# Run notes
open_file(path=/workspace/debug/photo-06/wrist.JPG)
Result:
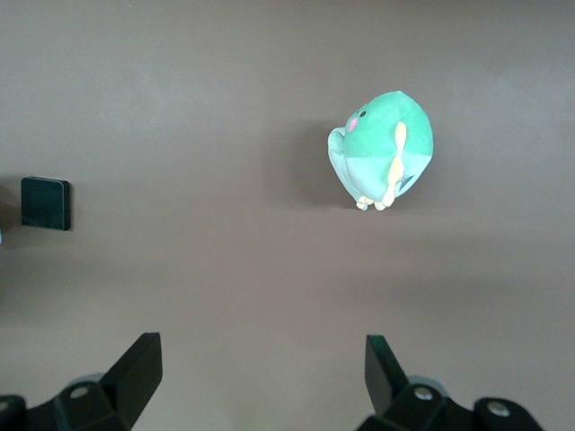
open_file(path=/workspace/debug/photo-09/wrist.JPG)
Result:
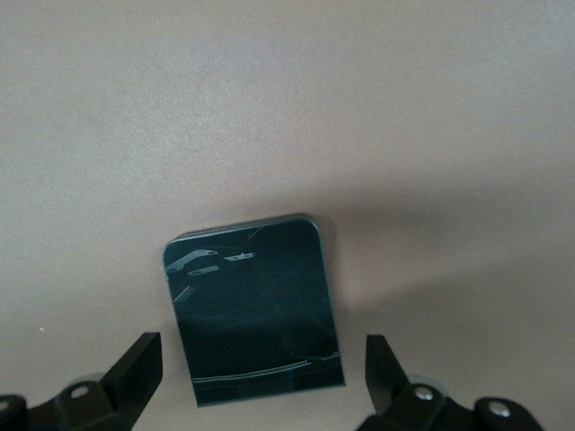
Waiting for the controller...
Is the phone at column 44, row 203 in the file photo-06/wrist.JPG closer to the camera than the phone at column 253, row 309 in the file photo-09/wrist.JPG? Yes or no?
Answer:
no
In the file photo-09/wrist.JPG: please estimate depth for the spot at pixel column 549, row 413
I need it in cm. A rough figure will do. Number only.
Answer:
18
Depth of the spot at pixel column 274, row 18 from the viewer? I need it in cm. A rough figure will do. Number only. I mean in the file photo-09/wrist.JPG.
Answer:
16
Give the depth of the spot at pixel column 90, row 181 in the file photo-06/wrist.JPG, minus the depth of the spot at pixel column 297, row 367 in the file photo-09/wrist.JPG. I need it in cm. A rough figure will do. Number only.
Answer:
42
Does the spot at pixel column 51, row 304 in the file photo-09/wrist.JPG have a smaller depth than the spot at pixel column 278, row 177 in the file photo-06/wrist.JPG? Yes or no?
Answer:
yes
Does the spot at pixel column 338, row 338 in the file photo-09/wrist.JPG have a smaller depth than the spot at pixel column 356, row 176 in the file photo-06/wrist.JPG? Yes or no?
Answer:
yes
